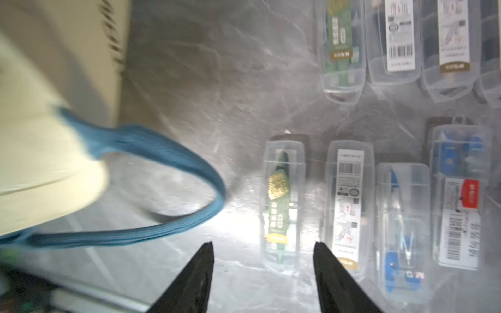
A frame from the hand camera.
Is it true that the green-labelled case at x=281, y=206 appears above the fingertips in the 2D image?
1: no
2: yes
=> 2
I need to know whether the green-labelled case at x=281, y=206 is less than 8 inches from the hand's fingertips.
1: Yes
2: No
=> 1
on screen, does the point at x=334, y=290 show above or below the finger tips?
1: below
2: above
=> 1
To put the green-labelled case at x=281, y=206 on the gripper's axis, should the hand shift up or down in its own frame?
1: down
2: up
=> 1
